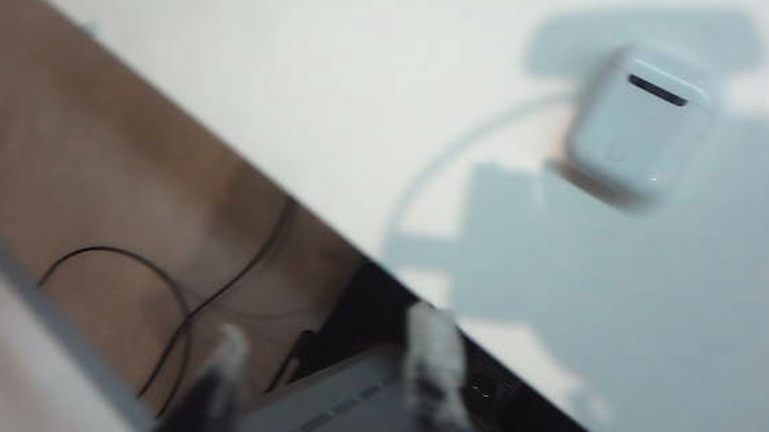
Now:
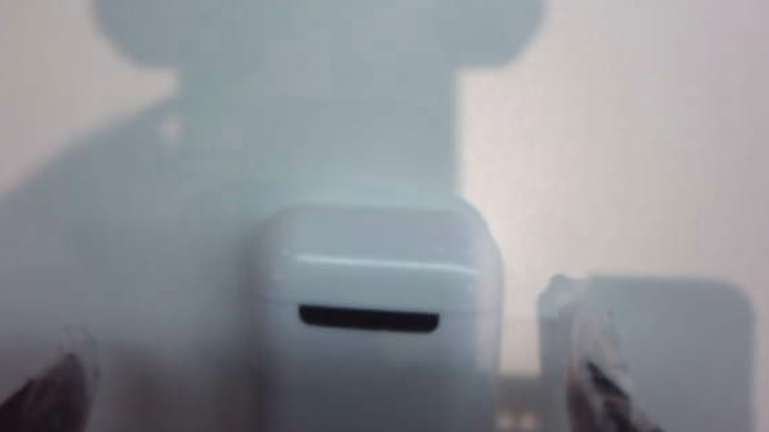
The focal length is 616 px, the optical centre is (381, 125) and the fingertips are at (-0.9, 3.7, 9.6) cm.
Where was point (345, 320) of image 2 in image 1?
[645, 88]
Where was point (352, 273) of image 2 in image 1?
[657, 72]
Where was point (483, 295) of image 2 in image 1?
[707, 106]
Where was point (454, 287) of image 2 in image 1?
[697, 95]
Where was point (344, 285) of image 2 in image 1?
[651, 75]
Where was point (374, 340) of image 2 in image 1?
[653, 100]
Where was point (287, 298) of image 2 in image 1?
[626, 69]
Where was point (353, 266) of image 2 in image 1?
[658, 71]
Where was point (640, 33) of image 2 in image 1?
out of view
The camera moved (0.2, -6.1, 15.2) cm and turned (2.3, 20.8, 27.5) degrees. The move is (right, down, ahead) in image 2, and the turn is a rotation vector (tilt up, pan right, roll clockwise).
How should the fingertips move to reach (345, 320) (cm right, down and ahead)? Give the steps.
Same point in image 1: (645, 88)
Lens distortion: small
Corrected for the turn = (645, 88) rotated by (-2.3, -20.8, -27.5) degrees = (377, 56)
Shift in y = 56 - 320 = -264 px
Pixels from centre = 56 - 125 = -69 px
Depth = (focal length * move down - pixels from centre * move ahead) / shift = (616 * (-6.1) - (-69) * 15.2) / (-264) = (-3757.6 - (-1048.8)) / (-264) = -2708.8 / (-264) = 10.3 cm
Right of the camera = (x - centre x) * depth / focal length = (345 - 381) * 10.3 / 616 = -0.6 cm
Down from the camera = (y - centre y) * depth / focal length = (320 - 125) * 10.3 / 616 = 3.3 cm
From the fingertips = (right, down, depth) - fingertips = (-0.6, 3.3, 10.3) - (-0.9, 3.7, 9.6) = (0.3, -0.4, 0.7) cm
Between the fingers? maybe
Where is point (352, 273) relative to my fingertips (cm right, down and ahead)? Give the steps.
Same point in image 1: (657, 72)
Lens distortion: small
Corrected for the turn = (657, 72) rotated by (-2.3, -20.8, -27.5) degrees = (380, 38)
Shift in y = 38 - 273 = -235 px
Pixels from centre = 38 - 125 = -87 px
Depth = (focal length * move down - pixels from centre * move ahead) / shift = (616 * (-6.1) - (-87) * 15.2) / (-235) = (-3757.6 - (-1322.4)) / (-235) = -2435.2 / (-235) = 10.4 cm
Right of the camera = (x - centre x) * depth / focal length = (352 - 381) * 10.4 / 616 = -0.5 cm
Down from the camera = (y - centre y) * depth / focal length = (273 - 125) * 10.4 / 616 = 2.5 cm
From the fingertips = (right, down, depth) - fingertips = (-0.5, 2.5, 10.4) - (-0.9, 3.7, 9.6) = (0.4, -1.2, 0.8) cm
Between the fingers? maybe
